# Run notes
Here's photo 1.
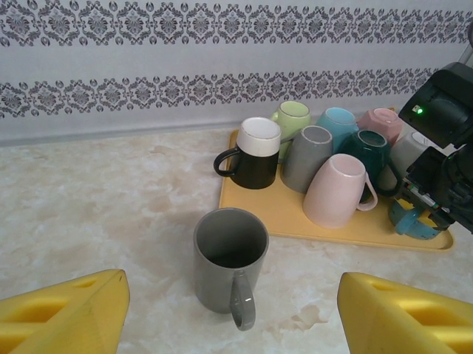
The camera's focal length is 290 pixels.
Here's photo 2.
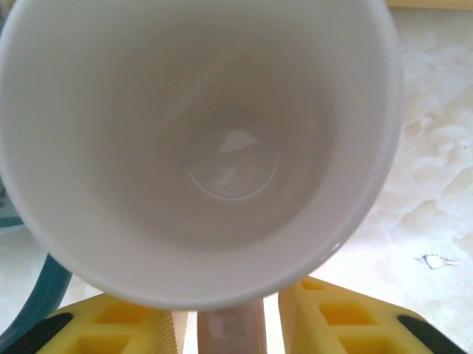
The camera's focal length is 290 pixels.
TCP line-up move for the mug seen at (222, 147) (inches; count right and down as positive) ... [-0.2, -0.9]
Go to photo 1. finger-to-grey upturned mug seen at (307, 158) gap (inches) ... 16.1
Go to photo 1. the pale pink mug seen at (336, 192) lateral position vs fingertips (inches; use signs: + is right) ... 5.9
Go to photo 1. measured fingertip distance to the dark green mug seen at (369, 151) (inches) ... 16.7
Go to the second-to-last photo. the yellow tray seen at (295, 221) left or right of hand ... right
